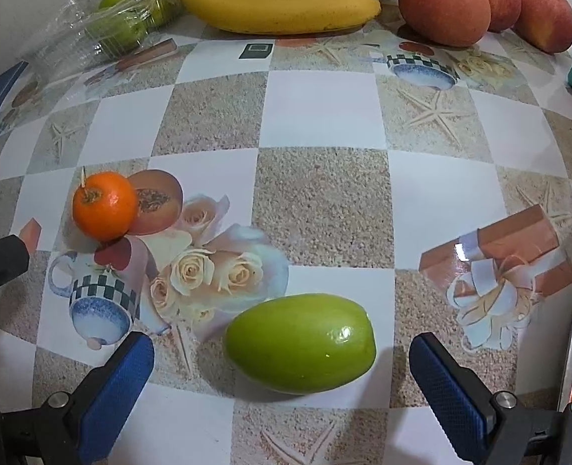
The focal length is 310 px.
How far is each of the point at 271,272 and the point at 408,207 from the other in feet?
0.237

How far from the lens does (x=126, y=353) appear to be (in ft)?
0.291

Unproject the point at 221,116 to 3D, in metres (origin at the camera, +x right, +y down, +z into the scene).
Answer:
(-0.038, -0.070, 0.171)

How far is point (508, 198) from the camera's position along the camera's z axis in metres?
0.136

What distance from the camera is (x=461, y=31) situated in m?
0.159

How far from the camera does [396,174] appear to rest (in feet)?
0.477

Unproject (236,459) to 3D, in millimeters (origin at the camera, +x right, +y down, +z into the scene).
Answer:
(-22, 100, 107)

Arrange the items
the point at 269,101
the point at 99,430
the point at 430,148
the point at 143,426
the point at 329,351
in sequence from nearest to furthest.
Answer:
the point at 99,430 → the point at 329,351 → the point at 143,426 → the point at 430,148 → the point at 269,101

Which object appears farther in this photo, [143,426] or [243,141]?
[243,141]

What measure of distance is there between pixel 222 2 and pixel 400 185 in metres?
0.187

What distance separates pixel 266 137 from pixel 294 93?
0.122 ft

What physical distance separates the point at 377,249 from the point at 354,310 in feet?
0.140

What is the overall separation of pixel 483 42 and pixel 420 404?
0.281 m

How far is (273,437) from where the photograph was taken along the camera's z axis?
0.110m

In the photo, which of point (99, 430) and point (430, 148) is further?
point (430, 148)

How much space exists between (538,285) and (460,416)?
0.100 meters

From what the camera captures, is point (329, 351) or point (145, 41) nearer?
point (329, 351)

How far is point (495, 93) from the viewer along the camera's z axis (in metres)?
0.163

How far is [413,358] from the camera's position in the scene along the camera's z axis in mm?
105

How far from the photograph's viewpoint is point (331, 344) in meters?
0.094

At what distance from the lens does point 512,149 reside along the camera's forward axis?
14.6cm

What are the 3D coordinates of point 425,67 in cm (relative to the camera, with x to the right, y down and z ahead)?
(9.7, -11.5, 17.4)

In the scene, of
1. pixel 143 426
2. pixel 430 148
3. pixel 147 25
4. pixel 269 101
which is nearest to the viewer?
pixel 143 426
